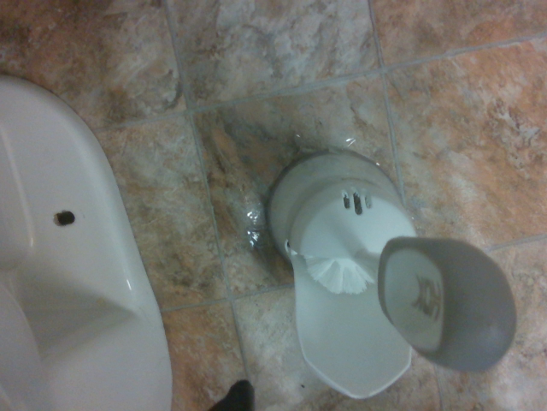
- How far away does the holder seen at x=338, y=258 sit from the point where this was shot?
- Seen from the camera, the holder seen at x=338, y=258 lies at a depth of 35 cm.
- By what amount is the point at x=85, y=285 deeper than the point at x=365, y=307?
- The distance from the camera to the point at x=85, y=285 exceeds that to the point at x=365, y=307 by 9 cm.
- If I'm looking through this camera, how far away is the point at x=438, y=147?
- In camera coordinates, the point at x=438, y=147 has a depth of 53 cm.
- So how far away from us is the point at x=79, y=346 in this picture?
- The depth of the point at x=79, y=346 is 45 cm.
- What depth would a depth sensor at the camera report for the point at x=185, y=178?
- The point at x=185, y=178 has a depth from the camera of 54 cm.
